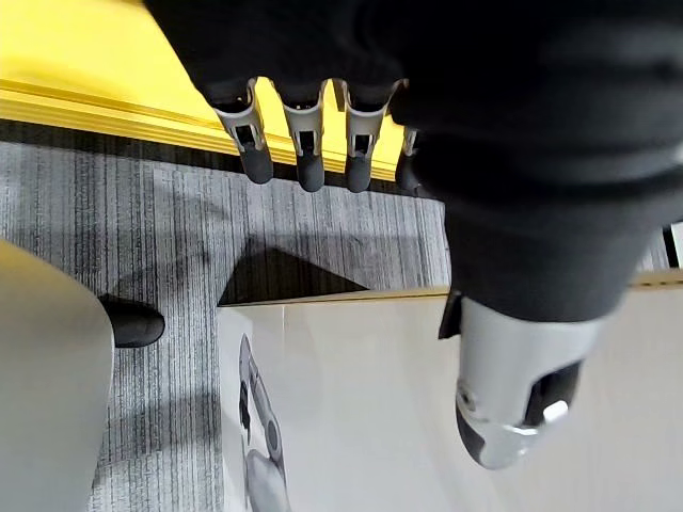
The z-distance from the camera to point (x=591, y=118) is 4.7 centimeters.
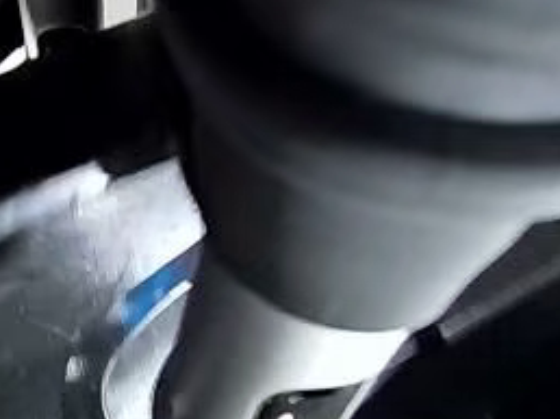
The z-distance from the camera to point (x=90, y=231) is 15.5 centimeters.
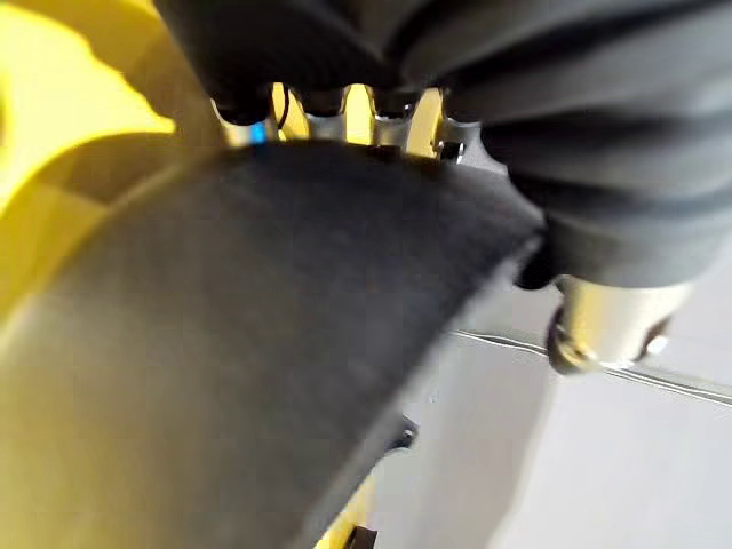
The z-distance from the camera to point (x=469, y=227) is 6.8 centimeters.
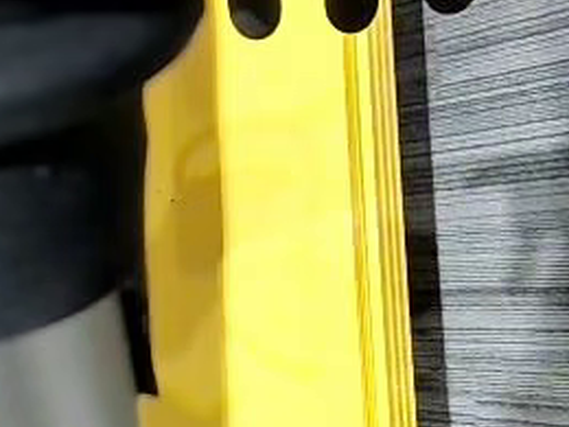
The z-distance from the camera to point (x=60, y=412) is 7.6 centimeters.
